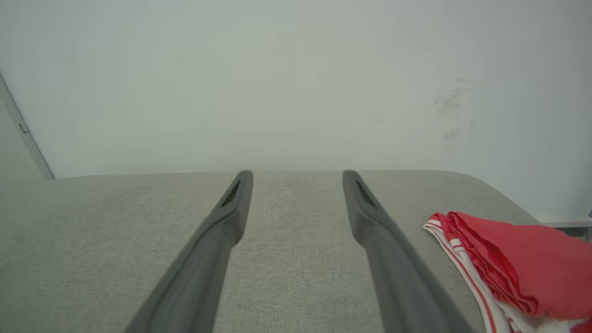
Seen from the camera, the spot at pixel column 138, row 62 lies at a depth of 645 mm.
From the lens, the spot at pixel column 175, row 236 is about 316 mm away.
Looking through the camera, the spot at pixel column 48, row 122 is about 766 mm away.
